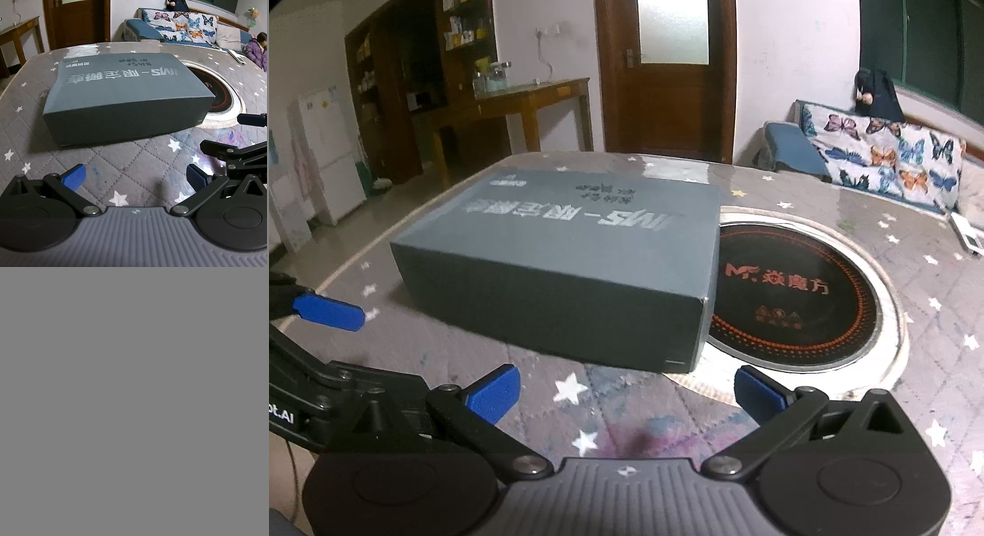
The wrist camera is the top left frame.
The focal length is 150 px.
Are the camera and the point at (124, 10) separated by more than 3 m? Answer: No.
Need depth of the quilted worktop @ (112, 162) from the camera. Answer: Approximately 0.233 m.
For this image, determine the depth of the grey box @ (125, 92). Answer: Approximately 0.221 m.
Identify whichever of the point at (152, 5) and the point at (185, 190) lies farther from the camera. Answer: The point at (152, 5).
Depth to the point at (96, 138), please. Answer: Approximately 0.239 m.
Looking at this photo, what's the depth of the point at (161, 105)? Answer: Approximately 0.224 m.
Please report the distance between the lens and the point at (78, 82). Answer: Approximately 0.235 m.
